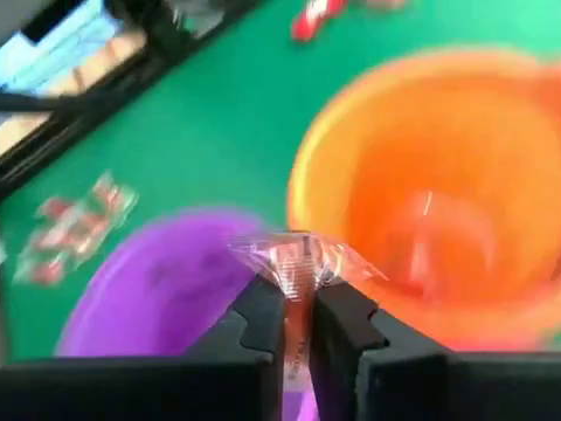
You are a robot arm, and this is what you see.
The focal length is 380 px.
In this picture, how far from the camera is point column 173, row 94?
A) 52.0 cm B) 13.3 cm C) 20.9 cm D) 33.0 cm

A) 52.0 cm

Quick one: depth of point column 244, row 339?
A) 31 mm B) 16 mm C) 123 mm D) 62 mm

D) 62 mm

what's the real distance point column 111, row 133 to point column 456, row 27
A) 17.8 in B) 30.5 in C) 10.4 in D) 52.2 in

A) 17.8 in

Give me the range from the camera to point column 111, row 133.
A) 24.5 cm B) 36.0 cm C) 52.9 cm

C) 52.9 cm

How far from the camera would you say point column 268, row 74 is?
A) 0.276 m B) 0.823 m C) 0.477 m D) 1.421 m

C) 0.477 m

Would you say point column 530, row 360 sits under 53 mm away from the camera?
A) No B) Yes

B) Yes

